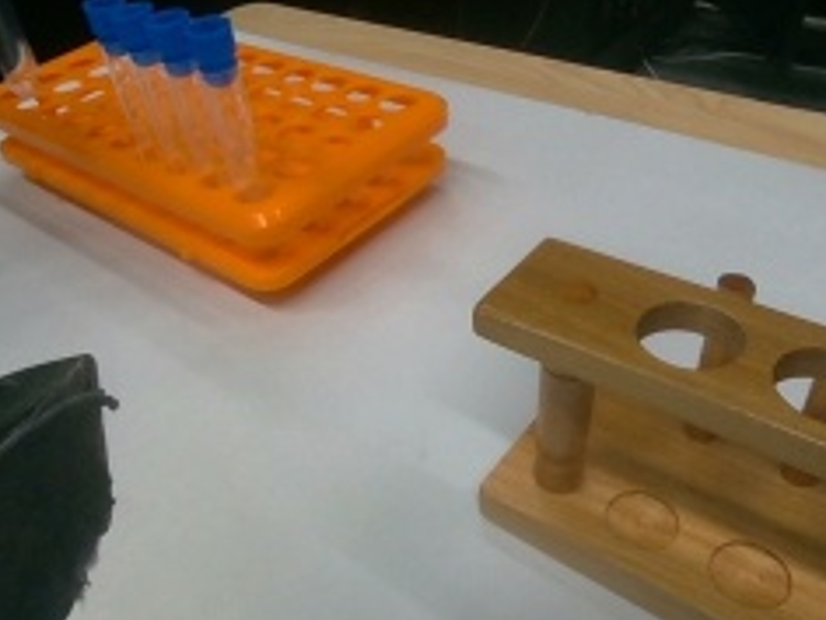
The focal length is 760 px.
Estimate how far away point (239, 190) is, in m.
0.297
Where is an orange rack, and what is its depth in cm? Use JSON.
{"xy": [351, 159], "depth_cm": 31.7}
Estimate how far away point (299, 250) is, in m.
0.317
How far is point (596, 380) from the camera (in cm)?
16.7
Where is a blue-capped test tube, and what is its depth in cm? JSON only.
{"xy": [211, 29], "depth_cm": 25.9}
